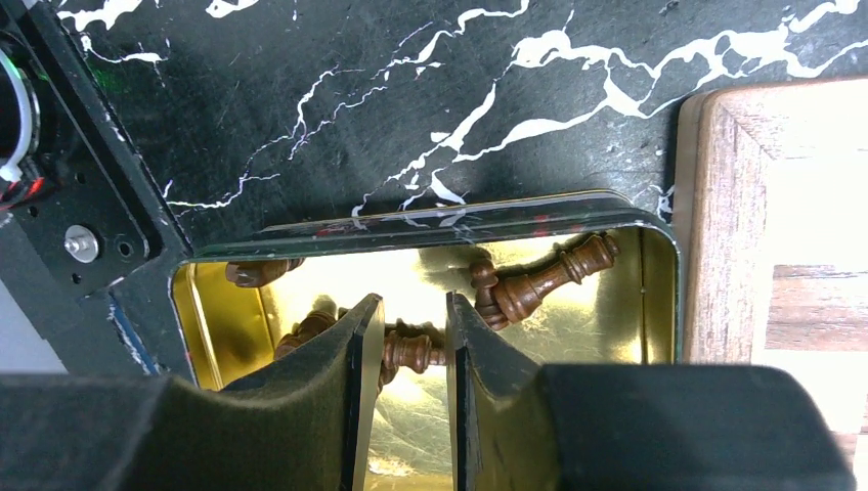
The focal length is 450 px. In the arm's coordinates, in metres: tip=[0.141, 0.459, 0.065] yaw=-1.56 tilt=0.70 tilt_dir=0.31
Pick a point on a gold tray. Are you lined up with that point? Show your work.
Gold tray: at (604, 319)
Spot straight below the gripper: (438, 271)
Offset right in the picture ≈ 0.068 m
Offset up in the picture ≈ -0.017 m
Picture right, in the arm's axes = (cos(yaw), sin(yaw)) = (cos(-1.56), sin(-1.56)) = (0.011, -1.000)
Picture up, in the arm's axes = (-sin(yaw), cos(yaw)) = (1.000, 0.011)
Move = offset right × picture right + offset up × picture up = 0.068 × (0.011, -1.000) + (-0.017) × (1.000, 0.011) = (-0.016, -0.068) m
Target = tip + move = (0.141, 0.459) + (-0.016, -0.068) = (0.125, 0.391) m
Distance to move = √((-0.016)² + (-0.068)²) = 0.070 m
Lined up (within 0.02 m)? 0.070 ≥ 0.02, so no
